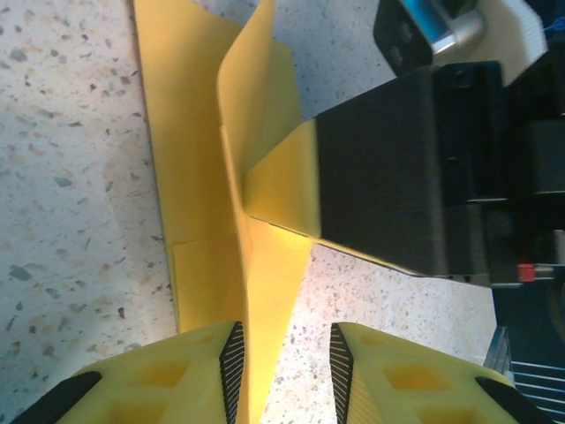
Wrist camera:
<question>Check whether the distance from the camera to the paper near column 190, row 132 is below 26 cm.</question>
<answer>yes</answer>
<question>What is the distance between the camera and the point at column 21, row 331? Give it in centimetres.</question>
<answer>8.6</answer>
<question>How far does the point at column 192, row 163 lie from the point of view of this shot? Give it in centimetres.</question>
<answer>13.1</answer>
